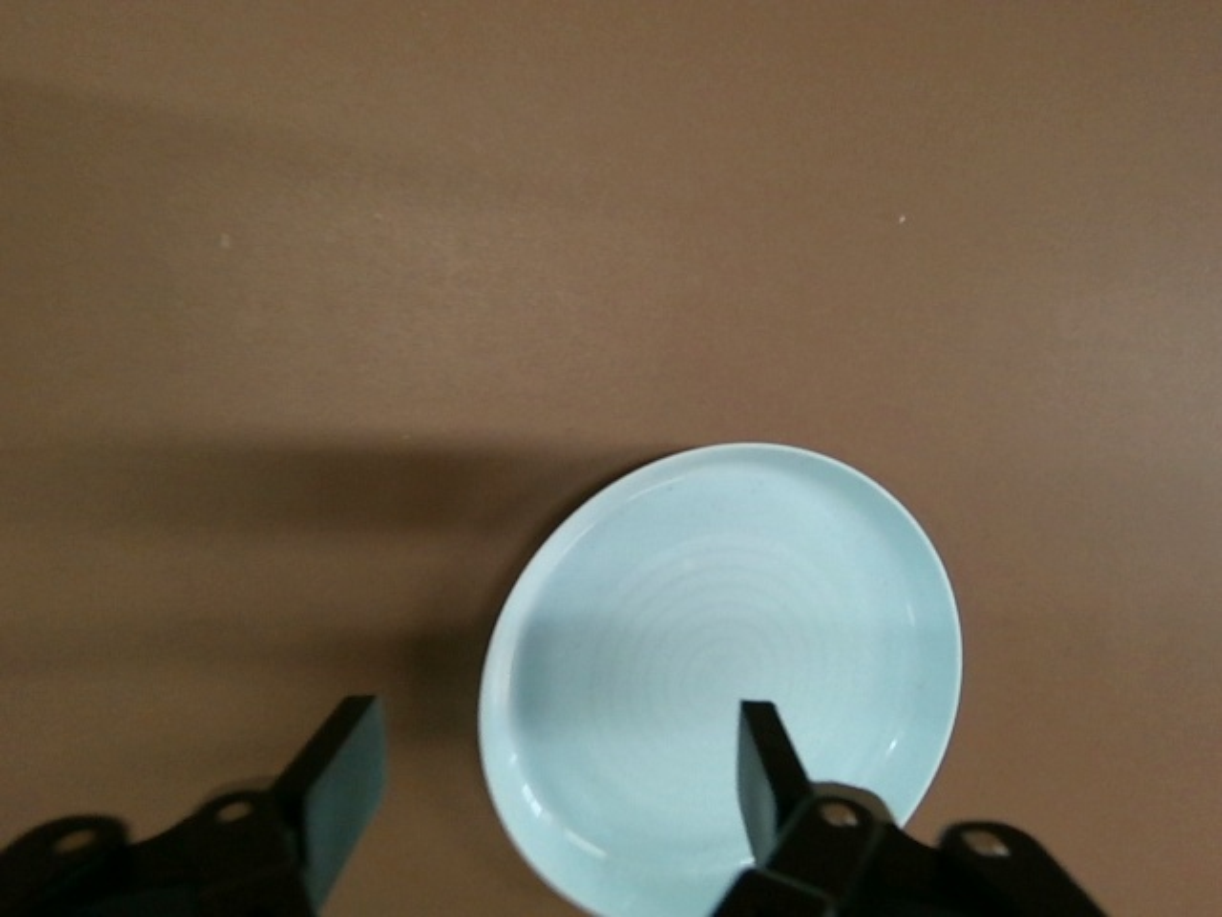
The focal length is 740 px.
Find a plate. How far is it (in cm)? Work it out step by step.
Pixel: (736, 572)
Edge pixels: (485, 778), (942, 565)
Apparent size = √((942 − 485)² + (778 − 565)²) = 504 px
True size ≈ 18.4 cm
Depth = focal length × true size / apparent size = 740 × 18.4 / 504 = 27.0 cm
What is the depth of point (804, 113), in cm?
26.7
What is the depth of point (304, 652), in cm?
24.9
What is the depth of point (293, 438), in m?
0.241
